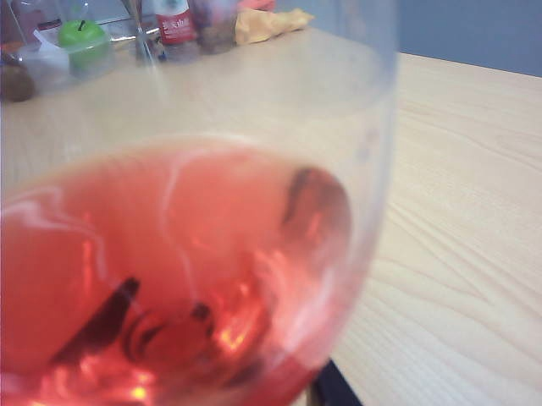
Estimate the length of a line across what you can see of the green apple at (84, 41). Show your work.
Real size ≈ 7.1 cm
Endpoints: (68, 51), (104, 31)
Size in pixels = √((104 - 68)² + (51 - 31)²) = 41 px
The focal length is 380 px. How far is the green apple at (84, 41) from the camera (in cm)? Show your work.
Depth = focal length × real size / size in pixels = 380 × 7.1 / 41 = 65.8 cm
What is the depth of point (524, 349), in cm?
18.2
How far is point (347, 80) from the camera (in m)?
0.594
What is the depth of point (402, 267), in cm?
23.7
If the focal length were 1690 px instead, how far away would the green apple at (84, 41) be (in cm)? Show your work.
Depth = focal length × real size / size in pixels = 1690 × 7.1 / 41 = 292.7 cm
